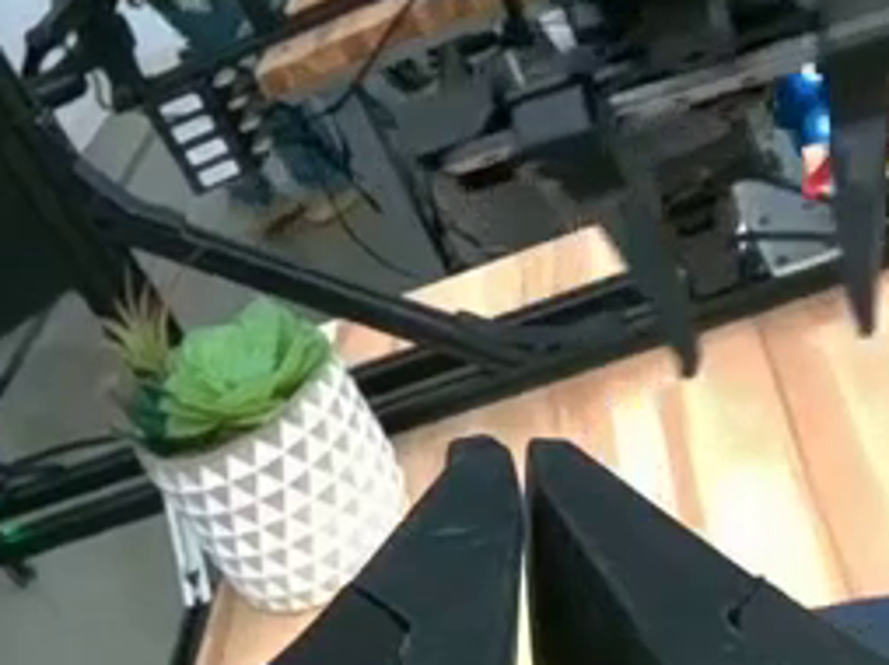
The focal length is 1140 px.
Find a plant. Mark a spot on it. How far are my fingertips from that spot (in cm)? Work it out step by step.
Where the fingertips would meet: pixel (540, 495), depth ≈ 10.9 cm
Plant: pixel (208, 386), depth ≈ 62.9 cm
Ahead = object depth - fingertip depth = 62.9 - 10.9 = 52.0 cm
Right of the fingertips ≈ -13.2 cm
Down from the fingertips ≈ 2.9 cm
Total distance = √(ahead² + right² + down²) = √(52.0² + (-13.2)² + 2.9²) = 53.7 cm
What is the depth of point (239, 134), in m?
1.855
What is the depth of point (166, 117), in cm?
186.1
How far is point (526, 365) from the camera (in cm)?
75.9
